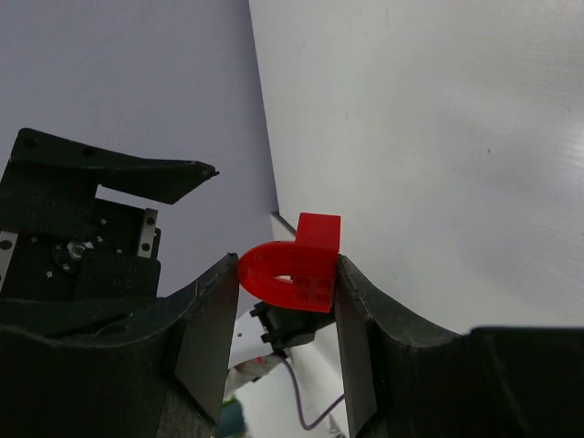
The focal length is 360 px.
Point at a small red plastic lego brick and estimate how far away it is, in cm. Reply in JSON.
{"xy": [307, 259], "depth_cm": 14.5}
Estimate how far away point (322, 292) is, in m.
0.15
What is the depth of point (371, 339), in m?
0.07
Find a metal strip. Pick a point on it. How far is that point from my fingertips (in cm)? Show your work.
Where the fingertips would meet: at (286, 261), depth ≈ 14.9 cm
Metal strip: at (151, 214), depth ≈ 27.0 cm
Ahead = object depth − fingertip depth = 27.0 − 14.9 = 12.1 cm
Right of the fingertips ≈ -10.7 cm
Down from the fingertips ≈ -2.0 cm
Straight-line distance = √(ahead² + right² + down²) = √(12.1² + (-10.7)² + (-2.0)²) = 16.3 cm
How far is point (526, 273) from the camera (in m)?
0.28
